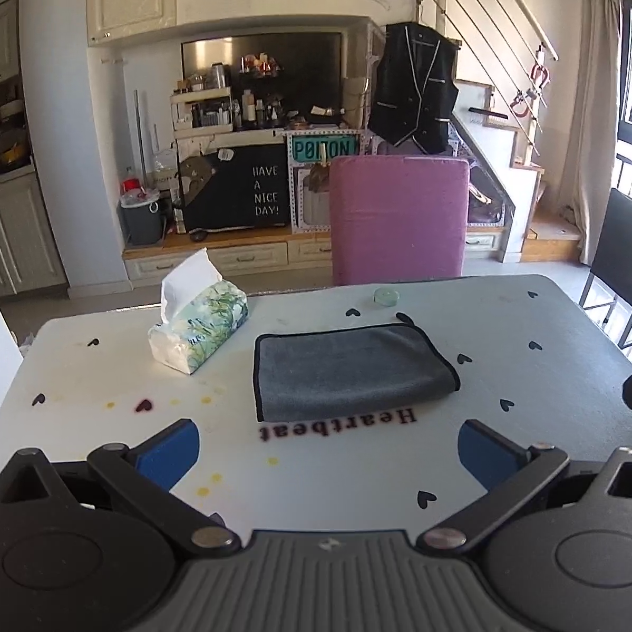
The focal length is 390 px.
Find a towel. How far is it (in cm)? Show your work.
Pixel: (353, 371)
Edges: (253, 381), (449, 363)
Size in pixels = √((449 − 253)² + (381 − 363)²) = 197 px
Real size ≈ 30.1 cm
Depth = focal length × real size ÷ size in pixels = 390 × 30.1 ÷ 197 = 59.6 cm
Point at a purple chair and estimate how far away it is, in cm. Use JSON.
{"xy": [399, 218], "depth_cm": 196.9}
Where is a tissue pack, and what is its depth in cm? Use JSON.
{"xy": [197, 327], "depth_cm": 60.8}
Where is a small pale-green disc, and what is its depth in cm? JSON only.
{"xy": [386, 295], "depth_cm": 78.6}
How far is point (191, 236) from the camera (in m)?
2.183
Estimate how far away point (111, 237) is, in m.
2.008
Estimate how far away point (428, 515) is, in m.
0.425
